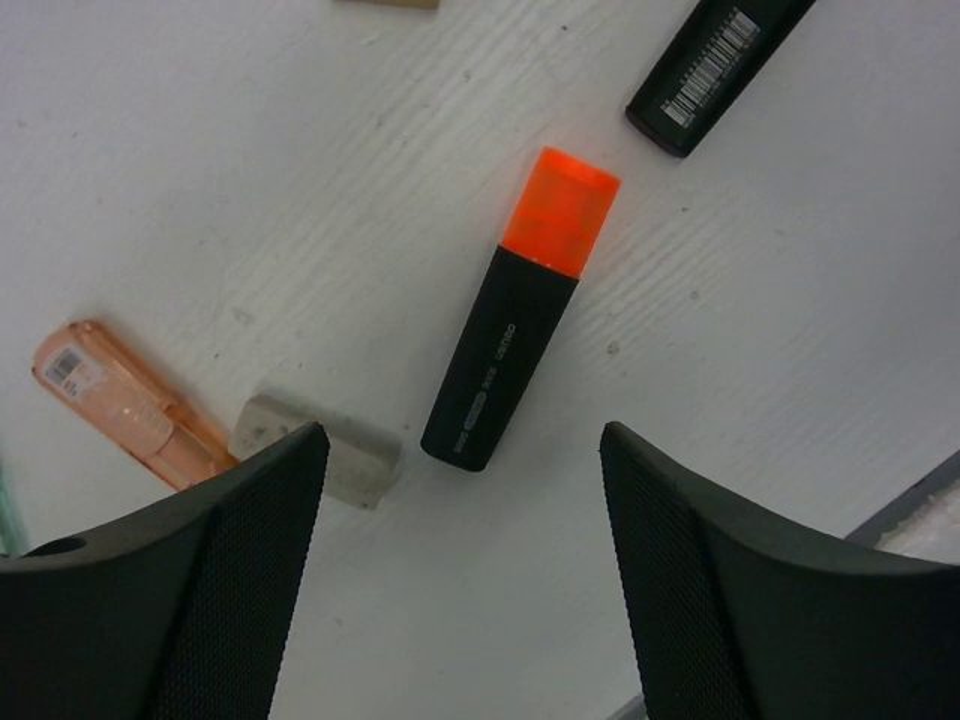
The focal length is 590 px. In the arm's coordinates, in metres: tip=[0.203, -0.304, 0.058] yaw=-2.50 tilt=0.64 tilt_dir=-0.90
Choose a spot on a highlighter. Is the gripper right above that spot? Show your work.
Highlighter: pixel (561, 210)
Spot straight below the gripper: (465, 413)
Error right in the picture: about 0.029 m
Error up in the picture: about 0.063 m
Picture right, in the arm's axes = (cos(yaw), sin(yaw)) = (cos(-2.50), sin(-2.50)) = (-0.801, -0.598)
Picture up, in the arm's axes = (-sin(yaw), cos(yaw)) = (0.598, -0.801)
Move = error right * picture right + error up * picture up = 0.029 * (-0.801, -0.598) + 0.063 * (0.598, -0.801) = (0.014, -0.068) m
New position = tip + move = (0.203, -0.304) + (0.014, -0.068) = (0.217, -0.372) m
Distance to move = sqrt(0.014^2 + (-0.068)^2) = 0.069 m
Lined up (within 0.02 m)? 0.069 >= 0.02, so no
